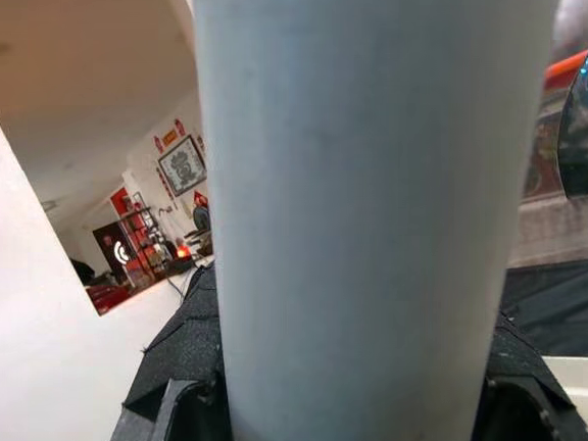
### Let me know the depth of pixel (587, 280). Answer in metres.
0.588 metres

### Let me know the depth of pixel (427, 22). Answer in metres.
0.043 metres

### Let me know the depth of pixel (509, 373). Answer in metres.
0.066 metres

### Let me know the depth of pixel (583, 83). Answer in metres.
0.849 metres

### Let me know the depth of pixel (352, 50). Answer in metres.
0.044 metres

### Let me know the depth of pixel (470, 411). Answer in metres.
0.063 metres

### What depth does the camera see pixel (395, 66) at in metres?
0.045 metres

